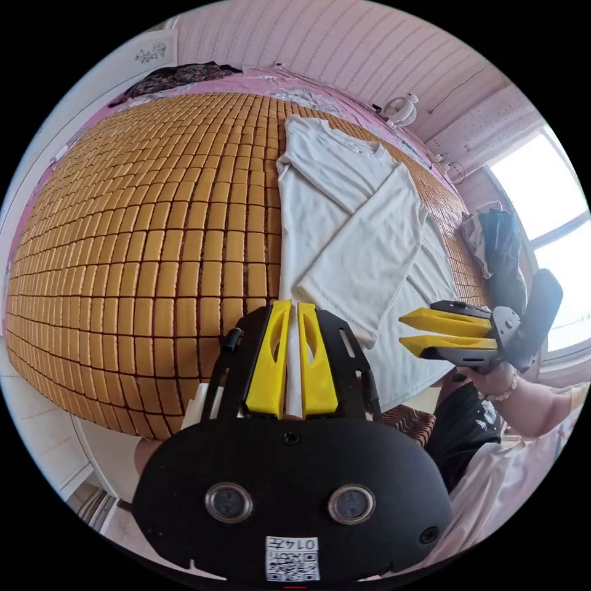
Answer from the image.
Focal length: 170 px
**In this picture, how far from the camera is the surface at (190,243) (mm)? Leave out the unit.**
156

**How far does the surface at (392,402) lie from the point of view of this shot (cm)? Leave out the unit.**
21

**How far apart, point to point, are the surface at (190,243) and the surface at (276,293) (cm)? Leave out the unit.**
11

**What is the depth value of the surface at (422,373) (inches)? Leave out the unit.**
9

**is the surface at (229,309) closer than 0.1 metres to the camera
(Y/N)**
N

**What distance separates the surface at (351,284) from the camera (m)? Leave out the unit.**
0.21

